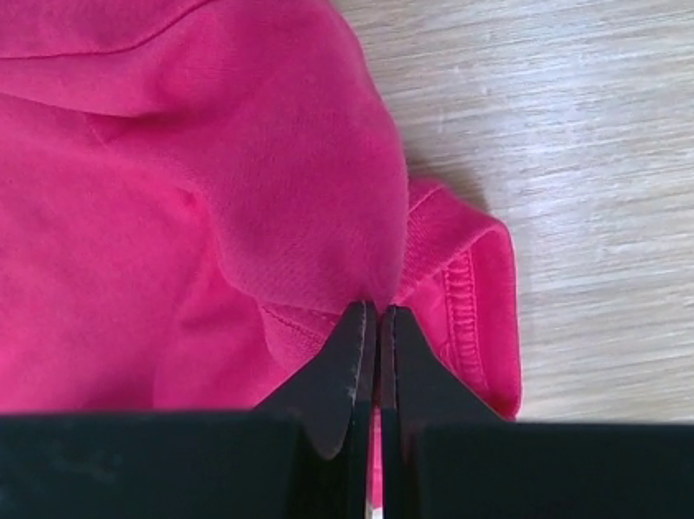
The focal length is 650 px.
further back: the surface at (x=98, y=198) or the surface at (x=119, y=46): surface at (x=98, y=198)
further back: the surface at (x=645, y=417) or the surface at (x=94, y=96): surface at (x=645, y=417)
further back: the surface at (x=91, y=51) or the surface at (x=78, y=346): surface at (x=78, y=346)
the surface at (x=515, y=361) distance to camera (inches): 9.3
